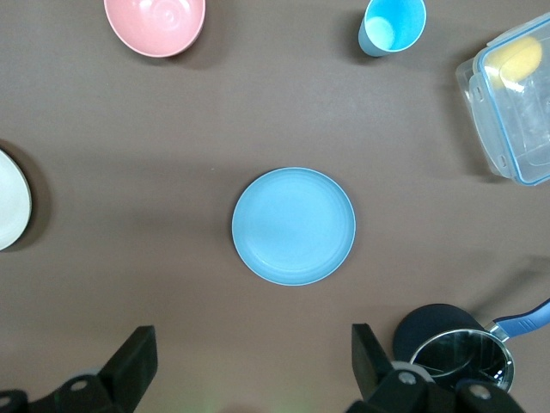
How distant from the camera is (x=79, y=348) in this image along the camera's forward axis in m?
0.617

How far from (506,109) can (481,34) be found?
125 mm

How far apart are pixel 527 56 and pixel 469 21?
0.324 feet

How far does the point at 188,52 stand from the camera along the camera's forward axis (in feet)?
1.660

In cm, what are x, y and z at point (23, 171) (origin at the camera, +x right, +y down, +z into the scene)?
(-42.2, -6.0, 54.8)

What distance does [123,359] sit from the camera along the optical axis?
12.0 cm

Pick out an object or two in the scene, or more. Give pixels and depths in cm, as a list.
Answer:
- light blue plate [293,225]: 55.5 cm
- beige plate [9,200]: 54.2 cm

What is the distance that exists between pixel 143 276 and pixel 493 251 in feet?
1.997

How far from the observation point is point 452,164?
53.6cm

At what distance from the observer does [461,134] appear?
52.6 cm

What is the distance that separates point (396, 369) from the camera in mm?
112

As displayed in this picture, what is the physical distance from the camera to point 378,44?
1.634 ft

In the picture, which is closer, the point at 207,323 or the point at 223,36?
the point at 223,36

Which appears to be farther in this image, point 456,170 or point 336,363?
point 336,363

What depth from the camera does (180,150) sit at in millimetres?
538

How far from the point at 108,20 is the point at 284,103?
29.4cm

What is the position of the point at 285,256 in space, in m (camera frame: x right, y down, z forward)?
(0.015, 0.083, 0.565)

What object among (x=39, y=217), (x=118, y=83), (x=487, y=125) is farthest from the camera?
(x=39, y=217)
